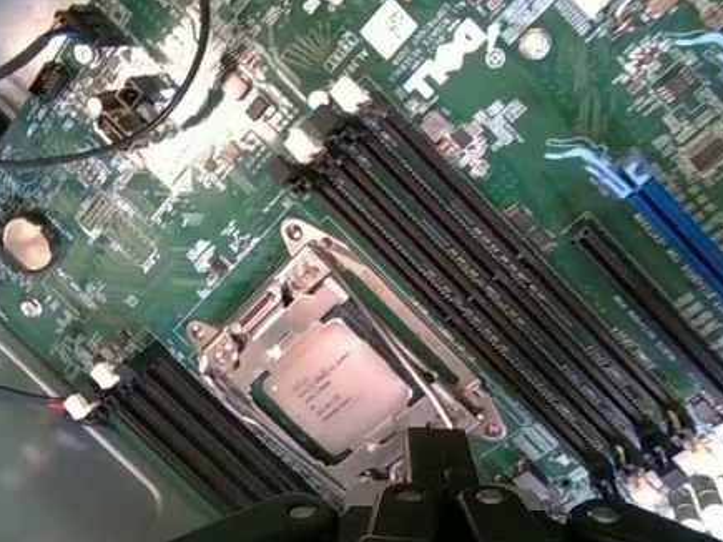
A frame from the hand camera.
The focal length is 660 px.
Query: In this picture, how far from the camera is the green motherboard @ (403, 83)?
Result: Looks like 195mm.
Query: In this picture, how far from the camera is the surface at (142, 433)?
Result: Looks like 261mm.
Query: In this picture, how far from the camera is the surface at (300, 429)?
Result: Looks like 244mm.
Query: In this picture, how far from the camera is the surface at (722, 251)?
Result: Looks like 180mm.
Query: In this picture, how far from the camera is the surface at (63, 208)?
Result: Looks like 240mm.
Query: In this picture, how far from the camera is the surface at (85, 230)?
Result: Looks like 241mm.
